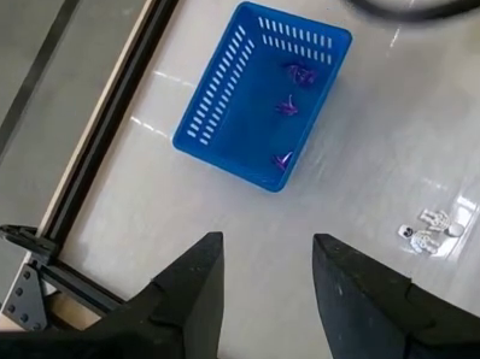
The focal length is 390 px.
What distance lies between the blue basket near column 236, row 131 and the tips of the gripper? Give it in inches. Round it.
12 in from the fingertips.
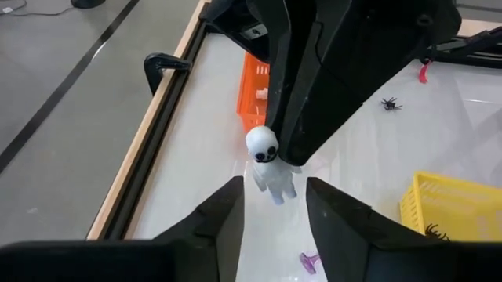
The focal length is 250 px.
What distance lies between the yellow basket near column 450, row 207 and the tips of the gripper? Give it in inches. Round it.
13 in from the fingertips.
